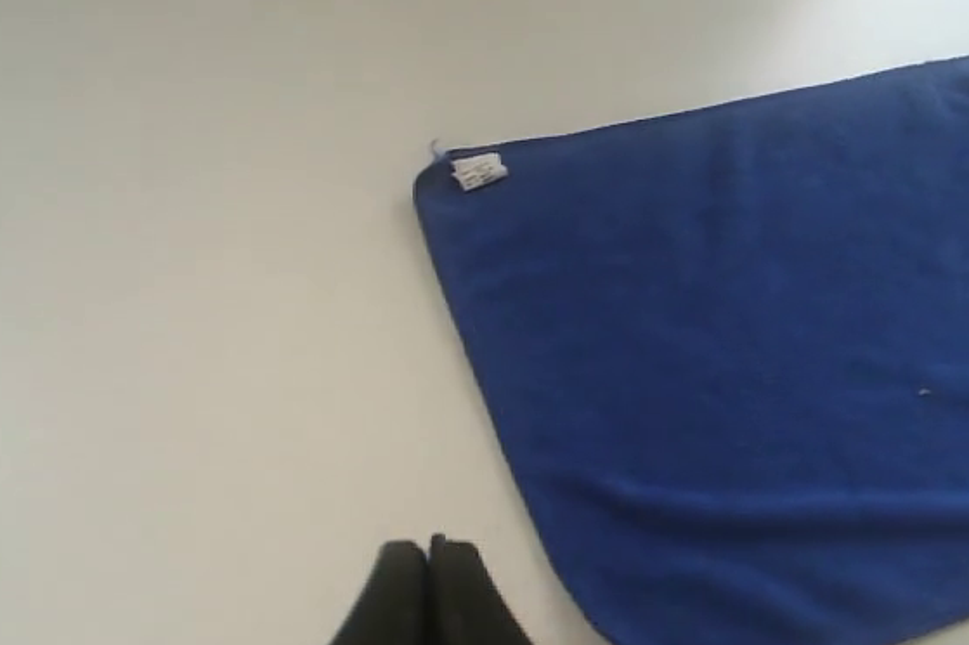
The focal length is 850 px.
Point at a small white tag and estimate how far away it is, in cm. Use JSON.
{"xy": [481, 170], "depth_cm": 45.7}
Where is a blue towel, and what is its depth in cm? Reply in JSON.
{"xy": [713, 306], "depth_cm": 41.6}
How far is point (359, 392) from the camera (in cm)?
38.9
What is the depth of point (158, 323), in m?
0.402
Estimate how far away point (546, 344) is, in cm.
40.3
